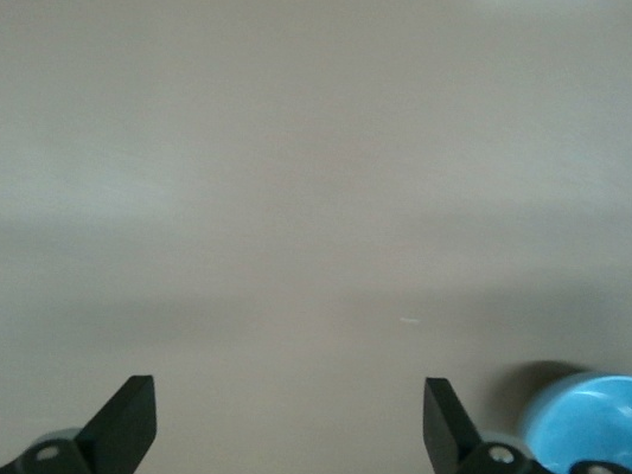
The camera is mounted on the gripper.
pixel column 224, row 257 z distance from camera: 15.4 inches
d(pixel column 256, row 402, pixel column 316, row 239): 5.9 inches
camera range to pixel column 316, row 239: 15.4 inches
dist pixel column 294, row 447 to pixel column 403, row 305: 6.2 inches
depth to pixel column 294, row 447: 15.8 inches
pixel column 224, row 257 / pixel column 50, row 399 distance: 7.8 inches
